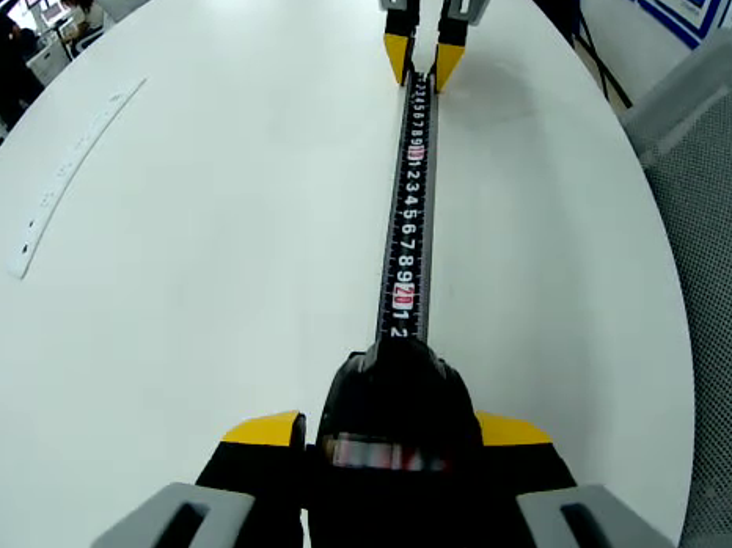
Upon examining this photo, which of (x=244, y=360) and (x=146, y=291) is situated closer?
(x=244, y=360)

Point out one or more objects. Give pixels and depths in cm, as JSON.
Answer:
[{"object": "blade", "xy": [407, 204], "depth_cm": 18.6}, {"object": "black tape measure case", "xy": [388, 456], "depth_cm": 6.9}]

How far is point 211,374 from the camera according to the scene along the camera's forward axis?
0.514ft

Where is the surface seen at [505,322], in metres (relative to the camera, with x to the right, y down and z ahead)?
(0.072, 0.026, 0.161)

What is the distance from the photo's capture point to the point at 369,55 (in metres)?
0.28

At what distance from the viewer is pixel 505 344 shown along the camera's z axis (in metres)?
0.16

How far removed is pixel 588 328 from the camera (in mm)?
155

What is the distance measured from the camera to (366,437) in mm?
73

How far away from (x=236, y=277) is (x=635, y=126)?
1.245 ft

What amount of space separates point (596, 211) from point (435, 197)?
0.390ft

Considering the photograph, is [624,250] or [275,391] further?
[624,250]

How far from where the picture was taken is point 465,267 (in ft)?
0.58

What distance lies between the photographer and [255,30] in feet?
1.13

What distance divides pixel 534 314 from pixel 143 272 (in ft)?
0.80

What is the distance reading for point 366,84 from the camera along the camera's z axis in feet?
0.85

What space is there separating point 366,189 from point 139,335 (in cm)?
17.1

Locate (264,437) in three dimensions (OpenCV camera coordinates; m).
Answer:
(-0.031, 0.048, 0.087)

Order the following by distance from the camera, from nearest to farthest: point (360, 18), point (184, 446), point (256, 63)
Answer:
point (184, 446), point (256, 63), point (360, 18)
